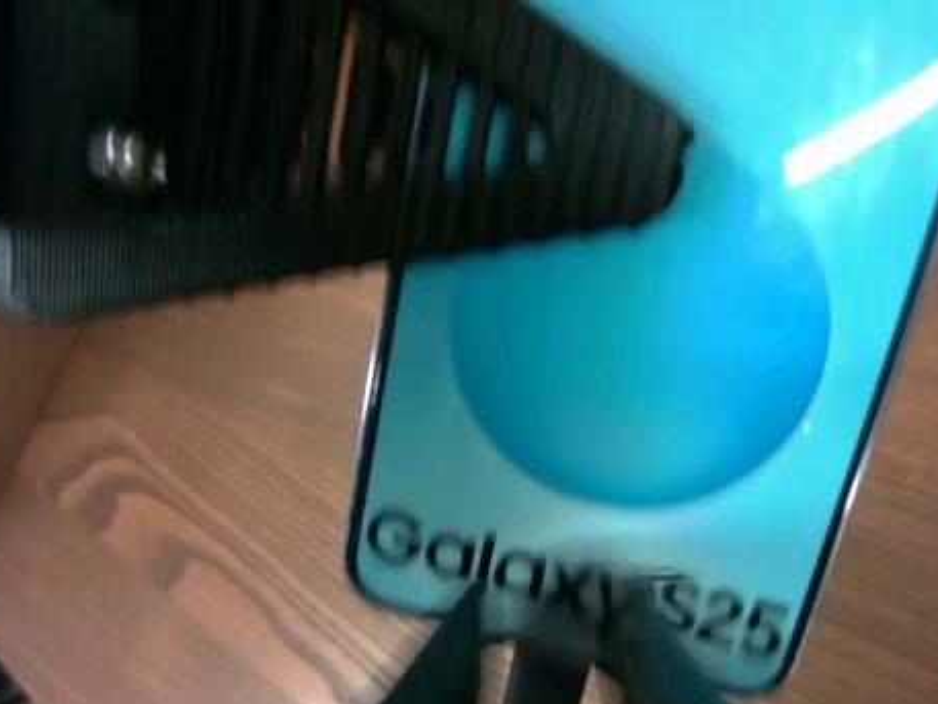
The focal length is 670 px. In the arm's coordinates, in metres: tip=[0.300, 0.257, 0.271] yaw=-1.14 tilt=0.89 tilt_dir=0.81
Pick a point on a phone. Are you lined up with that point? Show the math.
Phone: at (633, 376)
Where the gripper would land if lowered vertically: (563, 613)
Gap right in the picture ≈ 0.015 m
Gap up in the picture ≈ 0.030 m
Picture right, in the arm's axes = (cos(yaw), sin(yaw)) = (cos(-1.14), sin(-1.14)) = (0.418, -0.909)
Picture up, in the arm's axes = (-sin(yaw), cos(yaw)) = (0.909, 0.418)
Move = gap right * picture right + gap up * picture up = 0.015 * (0.418, -0.909) + 0.030 * (0.909, 0.418) = (0.034, -0.001) m
Goal = tip + move = (0.300, 0.257) + (0.034, -0.001) = (0.334, 0.256) m
Distance to move = sqrt(0.034^2 + (-0.001)^2) = 0.034 m
Lined up (within 0.02 m)? 0.034 >= 0.02, so no
